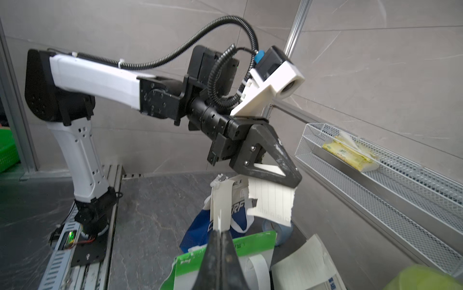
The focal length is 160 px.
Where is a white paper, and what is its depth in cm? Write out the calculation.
Pixel: (274, 195)
Edges: (249, 197), (292, 206)
Span in pixels = √((292 − 249)² + (206 − 197)²) = 44 px
Real span ≈ 5.5 cm
Depth = focal length × real span ÷ span in pixels = 160 × 5.5 ÷ 44 = 20.0 cm
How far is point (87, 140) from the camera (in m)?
0.367
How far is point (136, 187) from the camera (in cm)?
67.5
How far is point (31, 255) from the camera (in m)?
0.405
